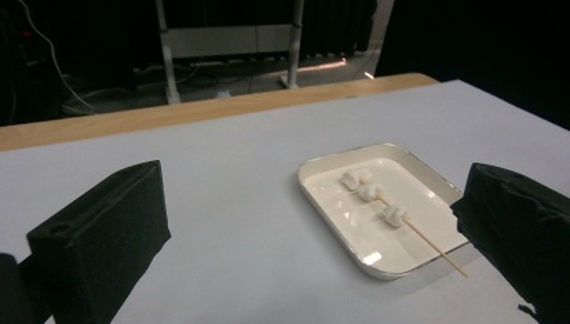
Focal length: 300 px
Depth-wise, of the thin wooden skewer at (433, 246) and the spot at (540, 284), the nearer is the spot at (540, 284).
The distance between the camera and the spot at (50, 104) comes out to 1.398 meters.
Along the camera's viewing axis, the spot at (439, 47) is 1.219 meters out.
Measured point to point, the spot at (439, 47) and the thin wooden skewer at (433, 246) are 1.214 meters apart.
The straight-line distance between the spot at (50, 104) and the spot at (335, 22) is 2.005 meters.
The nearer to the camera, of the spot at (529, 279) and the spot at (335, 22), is the spot at (529, 279).
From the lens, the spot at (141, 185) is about 0.074 meters away.
